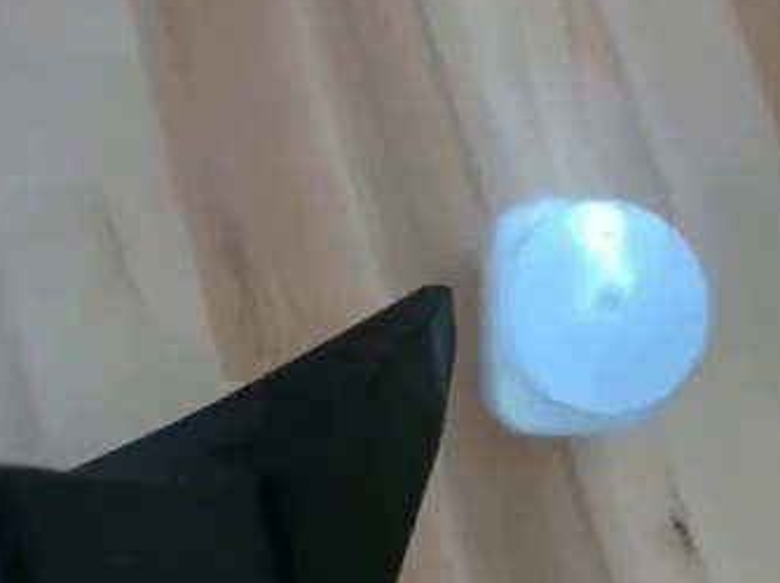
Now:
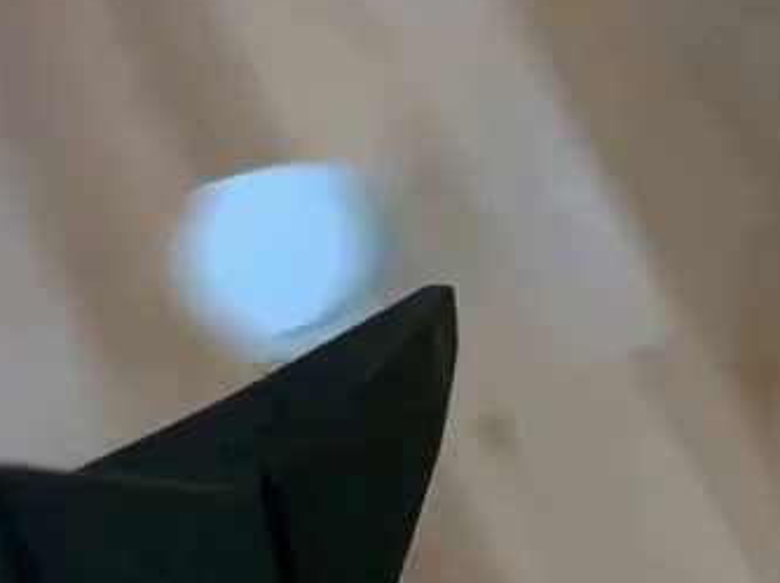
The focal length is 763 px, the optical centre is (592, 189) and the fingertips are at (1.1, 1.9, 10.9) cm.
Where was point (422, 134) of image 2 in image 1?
[645, 171]
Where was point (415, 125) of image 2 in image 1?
[639, 158]
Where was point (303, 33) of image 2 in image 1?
[525, 29]
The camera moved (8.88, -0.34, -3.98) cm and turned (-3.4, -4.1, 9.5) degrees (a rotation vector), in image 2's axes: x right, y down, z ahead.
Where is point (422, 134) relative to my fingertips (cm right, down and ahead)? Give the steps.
In image 1: (645, 171)
Lens distortion: small
Without the rotation = (645, 171) rotated by (3.4, 4.1, -9.5) degrees = (693, 112)
Shift in x = 693 − 422 = 271 px
Pixels from centre = 693 − 592 = 101 px
Depth = (focal length × move right − pixels from centre × move ahead) ÷ shift = (763 × 8.88 − 101 × (-3.98)) ÷ 271 = (6775.44 − (-401.98)) ÷ 271 = 7177.42 ÷ 271 = 26.5 cm
Right of the camera = (x − centre x) × depth ÷ focal length = (422 − 592) × 26.5 ÷ 763 = -5.9 cm
Down from the camera = (y − centre y) × depth ÷ focal length = (134 − 189) × 26.5 ÷ 763 = -1.9 cm
From the fingertips = (right, down, depth) − fingertips = (-5.9, -1.9, 26.5) − (1.1, 1.9, 10.9) = (-7.0, -3.8, 15.6) cm
If I closed now, would that point be between the fingertips? no
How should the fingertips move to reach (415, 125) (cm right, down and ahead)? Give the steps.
In image 1: (639, 158)
Lens distortion: small
Without the rotation = (639, 158) rotated by (3.4, 4.1, -9.5) degrees = (685, 100)
Shift in x = 685 − 415 = 270 px
Pixels from centre = 685 − 592 = 93 px
Depth = (focal length × move right − pixels from centre × move ahead) ÷ shift = (763 × 8.88 − 93 × (-3.98)) ÷ 270 = (6775.44 − (-370.14)) ÷ 270 = 7145.58 ÷ 270 = 26.5 cm
Right of the camera = (x − centre x) × depth ÷ focal length = (415 − 592) × 26.5 ÷ 763 = -6.1 cm
Down from the camera = (y − centre y) × depth ÷ focal length = (125 − 189) × 26.5 ÷ 763 = -2.2 cm
From the fingertips = (right, down, depth) − fingertips = (-6.1, -2.2, 26.5) − (1.1, 1.9, 10.9) = (-7.2, -4.1, 15.6) cm
If I closed now, would that point be between the fingertips? no
